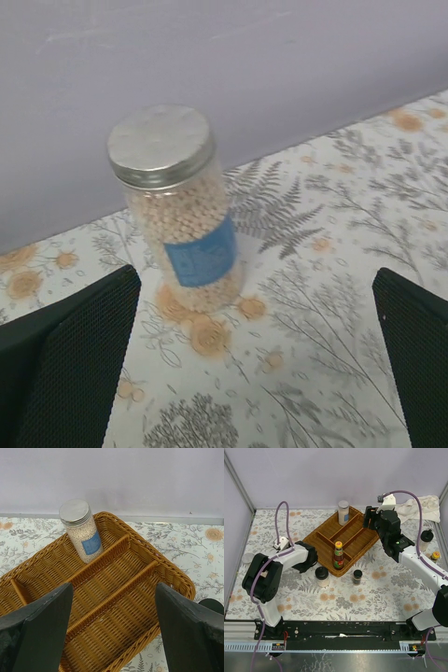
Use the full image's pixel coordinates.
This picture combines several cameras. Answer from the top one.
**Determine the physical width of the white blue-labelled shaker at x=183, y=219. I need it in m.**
0.053 m

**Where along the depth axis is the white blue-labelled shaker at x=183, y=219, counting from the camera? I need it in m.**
0.227 m

